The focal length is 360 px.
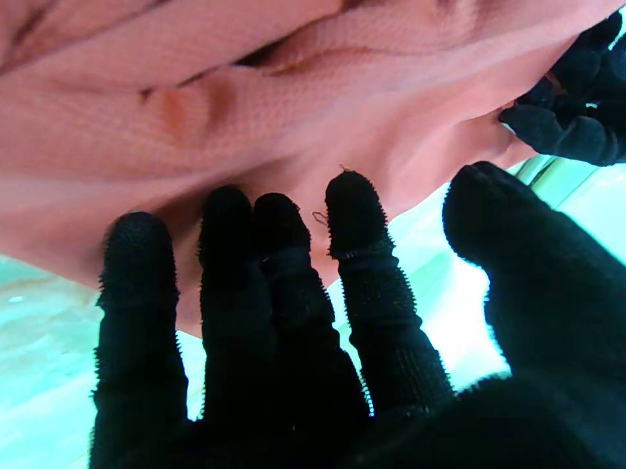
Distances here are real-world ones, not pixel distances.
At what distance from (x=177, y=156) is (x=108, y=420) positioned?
2.60 inches

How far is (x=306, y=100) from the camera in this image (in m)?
0.105

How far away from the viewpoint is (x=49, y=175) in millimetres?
81

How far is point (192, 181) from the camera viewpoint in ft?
0.346

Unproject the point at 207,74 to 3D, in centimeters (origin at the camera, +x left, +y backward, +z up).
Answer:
(2.7, -9.1, 4.1)

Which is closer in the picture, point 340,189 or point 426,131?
point 340,189

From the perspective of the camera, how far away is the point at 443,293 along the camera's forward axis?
601mm

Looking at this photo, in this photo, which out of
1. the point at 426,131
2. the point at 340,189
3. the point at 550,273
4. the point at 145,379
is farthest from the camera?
the point at 426,131

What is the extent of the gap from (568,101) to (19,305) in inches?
11.06

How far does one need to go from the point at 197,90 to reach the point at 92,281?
0.074 meters

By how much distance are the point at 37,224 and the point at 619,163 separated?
0.255m

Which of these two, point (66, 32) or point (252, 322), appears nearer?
point (66, 32)

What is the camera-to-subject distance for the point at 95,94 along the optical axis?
0.258 feet

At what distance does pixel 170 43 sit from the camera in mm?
80

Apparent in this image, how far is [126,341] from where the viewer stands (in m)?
0.092

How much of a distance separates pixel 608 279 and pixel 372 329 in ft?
0.185

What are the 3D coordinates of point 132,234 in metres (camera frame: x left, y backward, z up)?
(0.050, -0.099, 0.000)

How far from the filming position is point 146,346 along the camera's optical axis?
9.3cm

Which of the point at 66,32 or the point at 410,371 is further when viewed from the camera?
the point at 410,371

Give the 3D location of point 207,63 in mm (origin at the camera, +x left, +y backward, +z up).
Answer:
(26, -88, 43)

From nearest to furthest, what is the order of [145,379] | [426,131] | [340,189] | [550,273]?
[550,273]
[145,379]
[340,189]
[426,131]

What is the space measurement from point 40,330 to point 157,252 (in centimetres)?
7.0

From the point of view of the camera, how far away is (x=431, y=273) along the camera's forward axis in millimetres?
609
